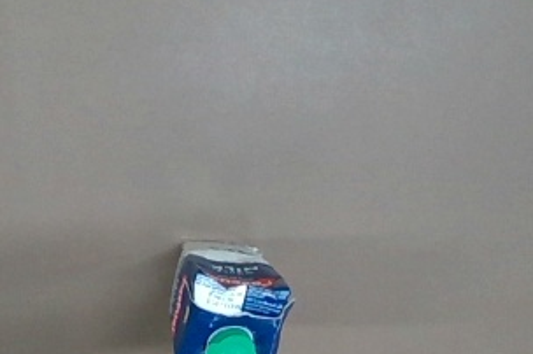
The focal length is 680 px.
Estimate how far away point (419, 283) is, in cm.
65.5
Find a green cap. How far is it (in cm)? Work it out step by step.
Position in the image: (232, 351)
Edges: (206, 350), (255, 350)
Span in pixels = 255 - 206 = 49 px
True span ~ 3.2 cm
Distance = focal length * true span / span in pixels = 680 * 3.2 / 49 = 44.4 cm
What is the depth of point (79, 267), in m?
0.648
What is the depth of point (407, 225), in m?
0.650
